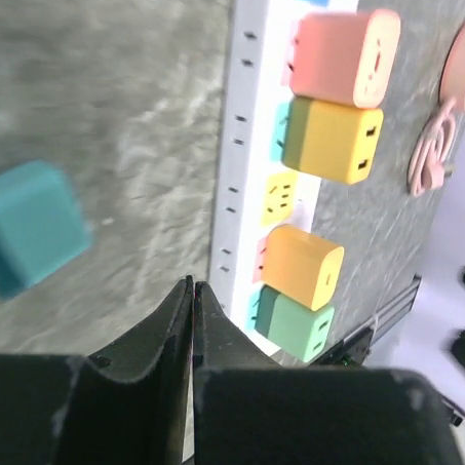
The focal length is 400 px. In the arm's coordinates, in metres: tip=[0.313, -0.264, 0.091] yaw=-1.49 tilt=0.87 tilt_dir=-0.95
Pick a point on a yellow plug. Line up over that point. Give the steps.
Yellow plug: pixel (331, 144)
Where the gripper would land: (84, 223)
Gap right in the image ~ 0.114 m
Gap up in the image ~ 0.033 m
Image right, in the arm's axes = (cos(yaw), sin(yaw)) = (cos(-1.49), sin(-1.49)) = (0.081, -0.997)
Image up, in the arm's axes = (-sin(yaw), cos(yaw)) = (0.997, 0.081)
Move = gap right * image right + gap up * image up = 0.114 * (0.081, -0.997) + 0.033 * (0.997, 0.081) = (0.042, -0.111) m
Target = tip + move = (0.313, -0.264) + (0.042, -0.111) = (0.355, -0.375) m
Distance to move = sqrt(0.042**2 + (-0.111)**2) = 0.119 m
Lined up already (within 0.02 m)? 0.119 >= 0.02, so no
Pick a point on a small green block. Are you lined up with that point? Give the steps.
Small green block: pixel (297, 328)
Where the gripper would land: (84, 223)
Gap right in the image ~ 0.106 m
Gap up in the image ~ -0.089 m
Image right, in the arm's axes = (cos(yaw), sin(yaw)) = (cos(-1.49), sin(-1.49)) = (0.081, -0.997)
Image up, in the arm's axes = (-sin(yaw), cos(yaw)) = (0.997, 0.081)
Move = gap right * image right + gap up * image up = 0.106 * (0.081, -0.997) + (-0.089) * (0.997, 0.081) = (-0.080, -0.113) m
Target = tip + move = (0.313, -0.264) + (-0.080, -0.113) = (0.233, -0.377) m
Distance to move = sqrt((-0.080)**2 + (-0.113)**2) = 0.138 m
Lined up (within 0.02 m)? 0.138 >= 0.02, so no
